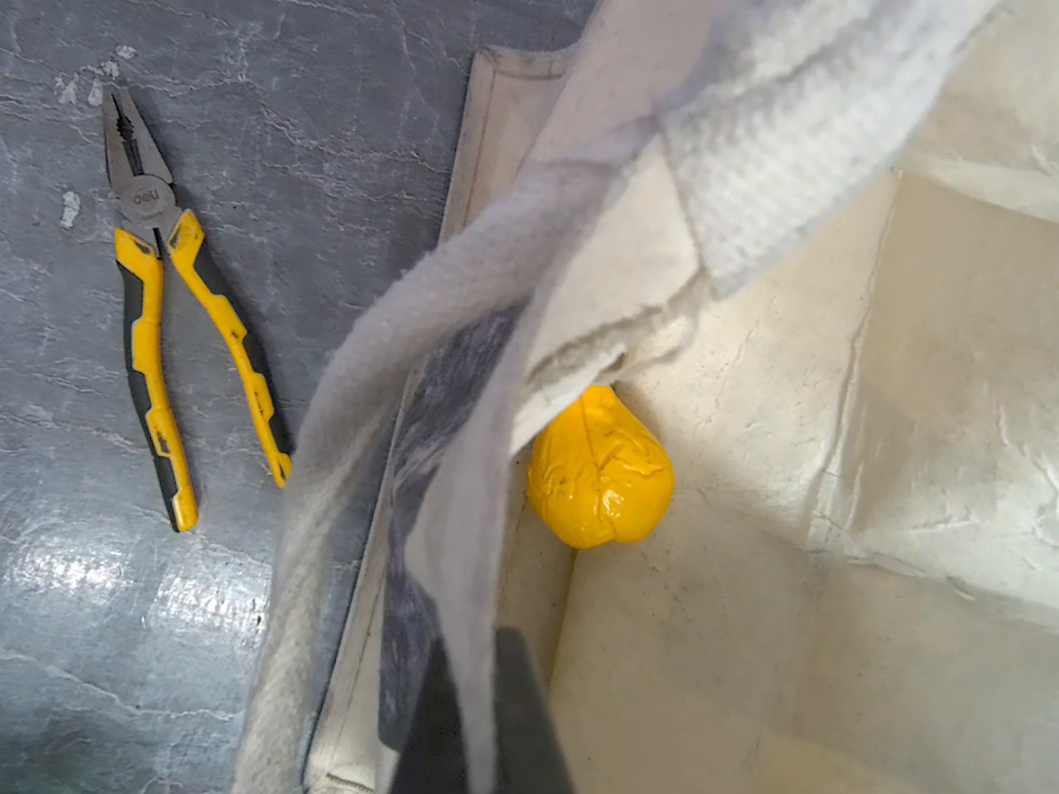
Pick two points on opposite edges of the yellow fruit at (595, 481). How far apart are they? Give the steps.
Actual size: about 6.2 cm
Opposite edges: (548, 525), (650, 432)
Apparent size = sqrt((650 - 548)^2 + (525 - 432)^2) = 138 px
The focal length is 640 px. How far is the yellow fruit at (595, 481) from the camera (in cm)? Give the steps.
Distance from the camera = focal length * actual size / apparent size = 640 * 6.2 / 138 = 28.8 cm
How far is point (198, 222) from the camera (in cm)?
28.8
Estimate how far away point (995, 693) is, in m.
0.246
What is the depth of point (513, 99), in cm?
33.5
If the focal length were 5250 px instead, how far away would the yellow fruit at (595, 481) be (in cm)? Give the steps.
Distance from the camera = focal length * actual size / apparent size = 5250 * 6.2 / 138 = 235.9 cm
